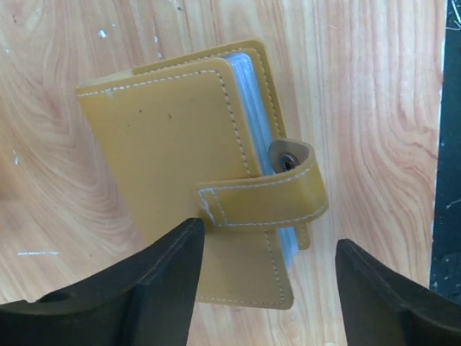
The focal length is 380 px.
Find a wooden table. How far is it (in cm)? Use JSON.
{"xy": [1, 175], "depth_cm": 18.0}
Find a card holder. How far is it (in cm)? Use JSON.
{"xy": [182, 157], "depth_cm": 13.3}
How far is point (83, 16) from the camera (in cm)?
14.8
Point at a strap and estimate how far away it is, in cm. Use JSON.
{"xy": [265, 201], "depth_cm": 12.9}
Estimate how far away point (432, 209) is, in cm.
18.9
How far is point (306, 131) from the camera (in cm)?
17.0
